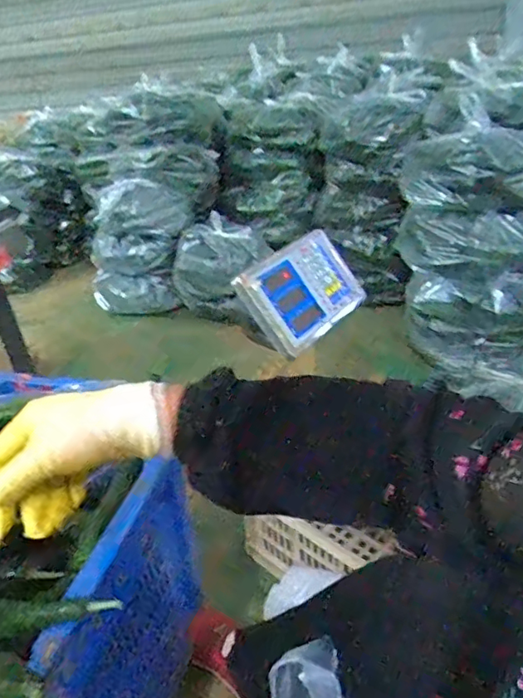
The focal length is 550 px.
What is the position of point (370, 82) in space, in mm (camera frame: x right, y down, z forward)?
(514, -1255, 2587)

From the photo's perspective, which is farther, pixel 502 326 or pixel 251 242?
pixel 251 242

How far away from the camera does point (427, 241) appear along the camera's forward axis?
1490 mm

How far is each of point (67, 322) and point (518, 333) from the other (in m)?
1.608

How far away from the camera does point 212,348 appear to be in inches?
80.44

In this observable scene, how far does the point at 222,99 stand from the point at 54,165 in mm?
814

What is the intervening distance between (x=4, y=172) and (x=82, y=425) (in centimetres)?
222.1

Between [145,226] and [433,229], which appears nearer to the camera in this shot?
[433,229]

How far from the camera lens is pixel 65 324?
85.39 inches

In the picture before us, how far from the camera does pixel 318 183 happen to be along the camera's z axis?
2.018 meters

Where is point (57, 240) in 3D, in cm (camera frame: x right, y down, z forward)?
(-89.9, -48.0, 242.8)

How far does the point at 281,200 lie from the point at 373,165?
373 mm

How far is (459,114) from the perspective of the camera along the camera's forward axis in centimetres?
155.1

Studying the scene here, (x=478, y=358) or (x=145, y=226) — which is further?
(x=145, y=226)

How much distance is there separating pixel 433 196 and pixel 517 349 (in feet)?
1.673

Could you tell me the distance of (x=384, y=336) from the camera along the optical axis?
1653 mm

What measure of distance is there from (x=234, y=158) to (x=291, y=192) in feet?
0.801

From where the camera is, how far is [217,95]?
2.229m

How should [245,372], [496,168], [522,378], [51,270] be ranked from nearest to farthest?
[522,378] < [496,168] < [245,372] < [51,270]

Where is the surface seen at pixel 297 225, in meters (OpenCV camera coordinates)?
(0.132, -0.453, 2.015)

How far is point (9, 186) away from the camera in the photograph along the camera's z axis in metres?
2.284

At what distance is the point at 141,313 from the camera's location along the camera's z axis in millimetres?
2026

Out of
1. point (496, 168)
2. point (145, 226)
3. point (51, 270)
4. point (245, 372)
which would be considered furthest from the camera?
point (51, 270)
